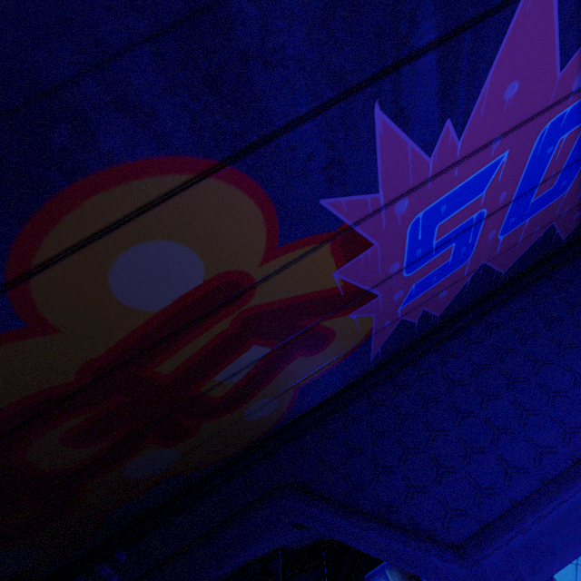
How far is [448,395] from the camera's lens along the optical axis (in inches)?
151

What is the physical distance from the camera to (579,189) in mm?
3465

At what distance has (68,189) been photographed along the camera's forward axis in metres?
1.31

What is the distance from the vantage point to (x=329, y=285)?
2.56m

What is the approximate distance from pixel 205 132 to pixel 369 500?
13.3 feet

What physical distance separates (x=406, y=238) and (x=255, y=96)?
177 cm

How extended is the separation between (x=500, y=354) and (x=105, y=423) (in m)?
4.63

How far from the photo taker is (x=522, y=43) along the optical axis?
186cm

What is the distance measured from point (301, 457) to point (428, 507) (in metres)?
1.55

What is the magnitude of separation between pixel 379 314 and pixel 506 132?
6.36 ft

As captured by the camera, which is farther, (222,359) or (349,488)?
(349,488)

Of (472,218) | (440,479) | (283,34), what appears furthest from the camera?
(440,479)

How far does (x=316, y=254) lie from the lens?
2250mm

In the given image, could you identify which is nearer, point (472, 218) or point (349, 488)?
point (472, 218)

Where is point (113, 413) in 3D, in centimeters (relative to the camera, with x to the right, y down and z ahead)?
(-145, 101, 239)

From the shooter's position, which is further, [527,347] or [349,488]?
[527,347]

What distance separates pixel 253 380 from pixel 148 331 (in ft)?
4.36

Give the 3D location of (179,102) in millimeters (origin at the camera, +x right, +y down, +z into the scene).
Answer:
(-493, -835, 1288)

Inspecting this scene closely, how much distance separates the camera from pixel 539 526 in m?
2.82

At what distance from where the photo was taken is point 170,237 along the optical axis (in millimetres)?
1659

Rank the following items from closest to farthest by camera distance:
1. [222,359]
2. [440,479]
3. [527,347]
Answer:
[222,359] < [440,479] < [527,347]

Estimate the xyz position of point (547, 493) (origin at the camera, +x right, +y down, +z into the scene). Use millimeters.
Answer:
(2641, 2082, 2980)

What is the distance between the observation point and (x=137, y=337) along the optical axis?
2.00 m
